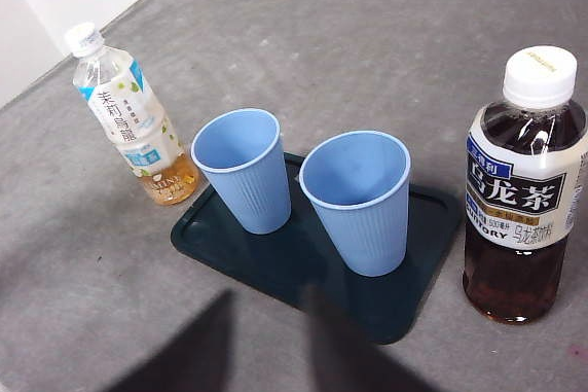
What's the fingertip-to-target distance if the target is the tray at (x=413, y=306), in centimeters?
29 cm

